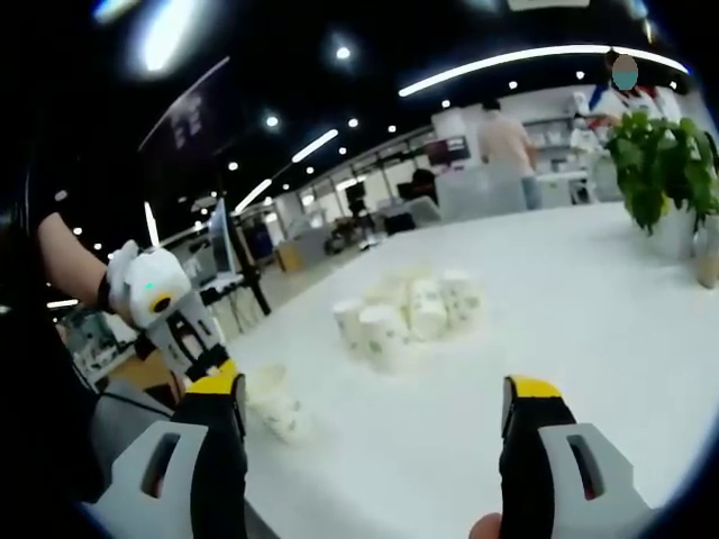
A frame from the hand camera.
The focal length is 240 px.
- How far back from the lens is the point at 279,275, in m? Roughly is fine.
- 5.34 meters
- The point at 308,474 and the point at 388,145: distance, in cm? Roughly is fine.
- 598 centimeters
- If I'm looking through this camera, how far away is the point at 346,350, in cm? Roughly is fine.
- 39 centimeters
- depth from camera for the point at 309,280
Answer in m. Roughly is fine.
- 4.28 meters
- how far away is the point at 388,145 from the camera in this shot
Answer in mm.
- 5145 millimeters
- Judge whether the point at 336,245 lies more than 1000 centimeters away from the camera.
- no
